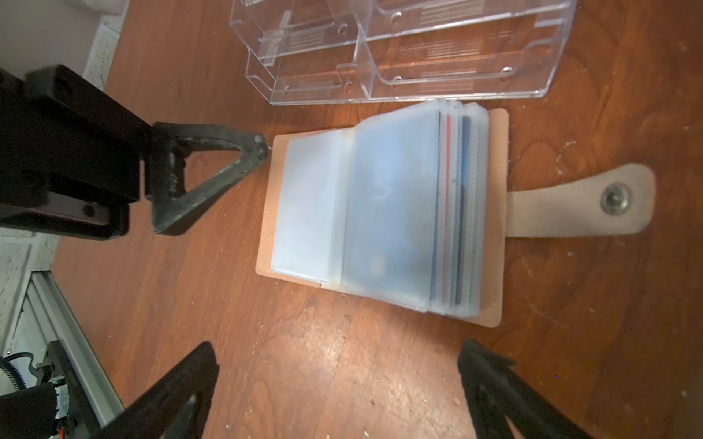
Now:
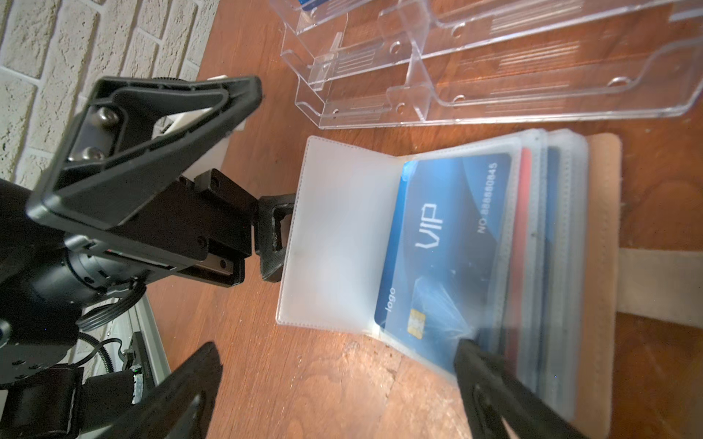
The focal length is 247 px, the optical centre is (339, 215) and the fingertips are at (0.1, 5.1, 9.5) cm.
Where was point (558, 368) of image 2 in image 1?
[470, 279]
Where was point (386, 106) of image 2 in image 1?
[335, 83]
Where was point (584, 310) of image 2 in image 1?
[487, 238]
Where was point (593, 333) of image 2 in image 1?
[492, 254]
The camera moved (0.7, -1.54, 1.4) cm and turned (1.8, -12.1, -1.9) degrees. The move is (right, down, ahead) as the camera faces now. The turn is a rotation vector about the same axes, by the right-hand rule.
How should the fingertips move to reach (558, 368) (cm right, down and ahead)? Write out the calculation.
In image 1: (470, 279)
Lens distortion: small
Corrected for the turn = (470, 279) rotated by (-1.8, 12.1, 1.9) degrees = (546, 304)
Parallax in y = 304 - 368 = -64 px
Pixels from centre = 304 - 215 = 89 px
Depth = (focal length × move down - pixels from centre × move ahead) / parallax = (247 × (-1.54) - 89 × 1.4) / (-64) = (-380.38 - 124.6) / (-64) = -504.98 / (-64) = 7.9 cm
Right of the camera ≈ 7.0 cm
Down from the camera ≈ 4.6 cm
Offset = (right, down, depth) - fingertips = (7.0, 4.6, 7.9) - (0.1, 5.1, 9.5) = (6.9, -0.5, -1.6) cm
Would the fingertips close on that exact spot? no
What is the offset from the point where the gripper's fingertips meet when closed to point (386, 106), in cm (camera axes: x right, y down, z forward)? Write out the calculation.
In image 1: (335, 83)
Lens distortion: small, but non-square pixels can throw off triangulation
Estimated depth ≈ 16.7 cm
Right of the camera ≈ 3.2 cm
Down from the camera ≈ -6.9 cm
Offset = (right, down, depth) - fingertips = (3.2, -6.9, 16.7) - (0.1, 5.1, 9.5) = (3.1, -12.0, 7.2) cm
Would the fingertips close on that exact spot? no
